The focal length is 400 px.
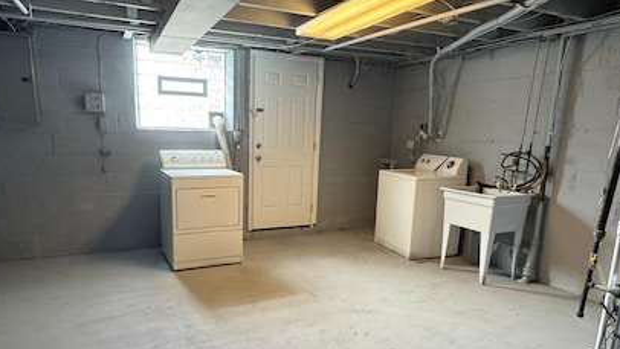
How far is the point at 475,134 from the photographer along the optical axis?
166 inches

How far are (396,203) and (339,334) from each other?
6.73ft

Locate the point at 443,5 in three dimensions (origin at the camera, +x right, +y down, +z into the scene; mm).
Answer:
(929, -1185, 3077)

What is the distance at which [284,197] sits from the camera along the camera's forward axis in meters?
4.74

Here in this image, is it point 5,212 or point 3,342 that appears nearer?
point 3,342

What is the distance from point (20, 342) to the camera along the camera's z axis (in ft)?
6.95

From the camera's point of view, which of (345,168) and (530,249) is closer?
(530,249)

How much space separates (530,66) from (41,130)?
440cm

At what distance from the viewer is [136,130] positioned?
3.94 m

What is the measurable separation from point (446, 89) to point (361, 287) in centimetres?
246

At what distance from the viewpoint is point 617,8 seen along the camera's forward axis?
3.13 m

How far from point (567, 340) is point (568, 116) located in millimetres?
1810

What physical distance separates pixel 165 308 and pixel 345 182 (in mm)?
2997

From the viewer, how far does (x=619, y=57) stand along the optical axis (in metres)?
3.19

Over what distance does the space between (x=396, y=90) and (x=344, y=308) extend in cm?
329

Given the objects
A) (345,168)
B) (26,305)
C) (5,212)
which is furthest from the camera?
(345,168)

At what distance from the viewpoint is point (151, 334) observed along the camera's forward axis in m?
2.31

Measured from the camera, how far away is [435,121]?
184 inches

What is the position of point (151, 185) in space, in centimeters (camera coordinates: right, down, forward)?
(-166, 12, 405)

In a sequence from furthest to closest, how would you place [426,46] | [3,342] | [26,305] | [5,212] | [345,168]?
[345,168] → [426,46] → [5,212] → [26,305] → [3,342]

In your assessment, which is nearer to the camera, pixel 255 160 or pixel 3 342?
pixel 3 342

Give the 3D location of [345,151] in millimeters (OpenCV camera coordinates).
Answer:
(423, -263, 5113)

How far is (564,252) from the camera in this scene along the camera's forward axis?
3.45 metres
